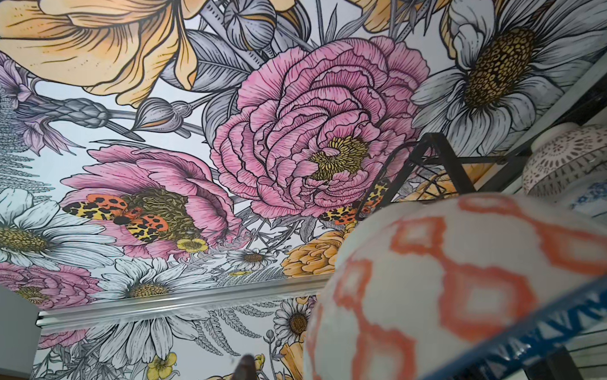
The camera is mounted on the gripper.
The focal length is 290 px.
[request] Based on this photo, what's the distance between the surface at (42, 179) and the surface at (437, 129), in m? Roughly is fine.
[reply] roughly 0.56 metres
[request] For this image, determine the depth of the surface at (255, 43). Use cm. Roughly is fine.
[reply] roughly 30 centimetres
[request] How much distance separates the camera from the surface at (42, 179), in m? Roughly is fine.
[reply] roughly 0.38 metres
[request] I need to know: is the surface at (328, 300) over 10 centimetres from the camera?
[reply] no
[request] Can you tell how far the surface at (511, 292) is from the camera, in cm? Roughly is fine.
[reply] roughly 5 centimetres
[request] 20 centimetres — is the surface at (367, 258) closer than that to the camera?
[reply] yes
